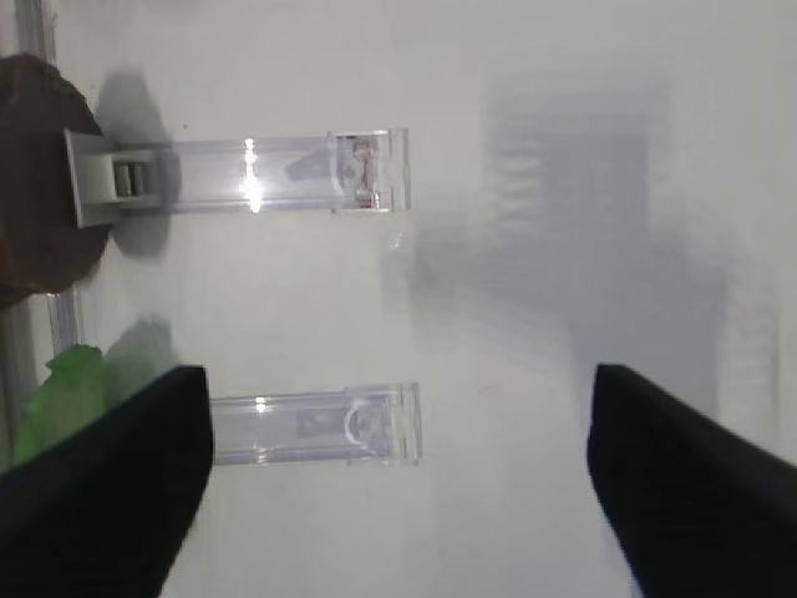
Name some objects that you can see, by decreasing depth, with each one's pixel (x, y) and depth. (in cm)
clear plastic holder: [377, 424], 30.7 cm
clear plastic holder: [112, 181], 24.9 cm
green leafy object: [72, 396], 24.9 cm
brown round object: [42, 249], 22.9 cm

